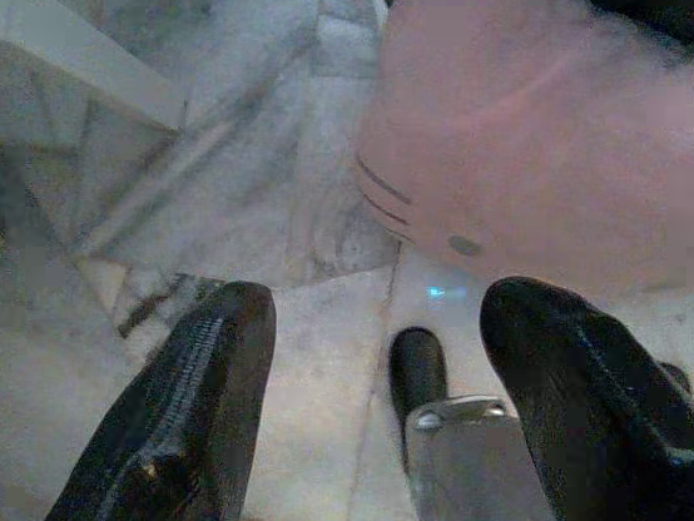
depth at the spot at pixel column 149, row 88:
58.0 cm
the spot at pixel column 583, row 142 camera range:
33.5 cm
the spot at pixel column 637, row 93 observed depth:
31.4 cm
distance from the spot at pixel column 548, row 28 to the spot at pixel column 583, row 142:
7.6 cm
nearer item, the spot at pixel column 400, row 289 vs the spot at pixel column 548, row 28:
the spot at pixel column 548, row 28
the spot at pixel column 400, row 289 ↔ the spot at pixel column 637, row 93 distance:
37.7 cm
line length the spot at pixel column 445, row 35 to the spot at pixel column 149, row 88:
38.6 cm
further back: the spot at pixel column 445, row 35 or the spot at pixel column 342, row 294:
the spot at pixel column 342, row 294
